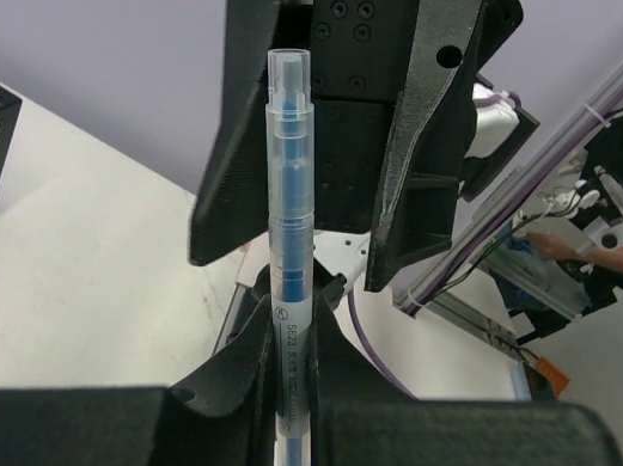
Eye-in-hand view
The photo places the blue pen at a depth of 3.8 inches.
